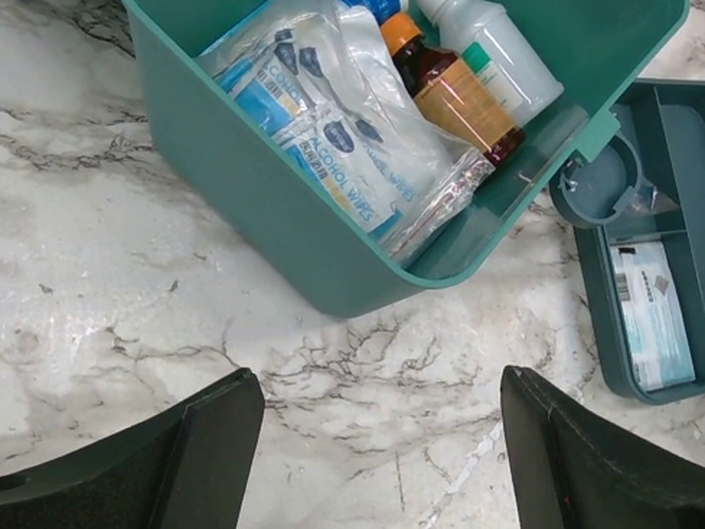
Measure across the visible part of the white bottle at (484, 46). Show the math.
True size ≈ 3.6 cm
Edge pixels: (467, 63), (511, 21)
Size in the image = √((511 - 467)² + (63 - 21)²) = 61 px
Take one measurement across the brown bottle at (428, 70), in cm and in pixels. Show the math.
True size ≈ 9.9 cm
Edge pixels: (386, 21), (504, 159)
Size in the image = √((504 - 386)² + (159 - 21)²) = 182 px
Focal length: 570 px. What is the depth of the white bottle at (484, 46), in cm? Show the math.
Depth = focal length × true size / size in the image = 570 × 3.6 / 61 = 33.6 cm
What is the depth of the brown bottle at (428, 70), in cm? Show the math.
Depth = focal length × true size / size in the image = 570 × 9.9 / 182 = 31.0 cm
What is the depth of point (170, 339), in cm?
27.6
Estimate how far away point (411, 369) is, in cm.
32.0
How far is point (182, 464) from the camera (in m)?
0.095
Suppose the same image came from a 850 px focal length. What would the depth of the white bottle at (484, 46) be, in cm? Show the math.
Depth = focal length × true size / size in the image = 850 × 3.6 / 61 = 50.2 cm
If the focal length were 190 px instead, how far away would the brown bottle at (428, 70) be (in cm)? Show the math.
Depth = focal length × true size / size in the image = 190 × 9.9 / 182 = 10.3 cm
